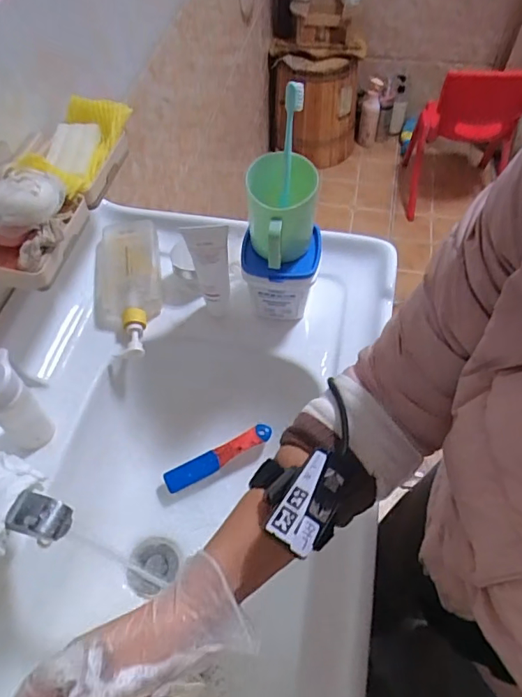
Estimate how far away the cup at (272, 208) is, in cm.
57.0
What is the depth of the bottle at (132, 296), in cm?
68.7
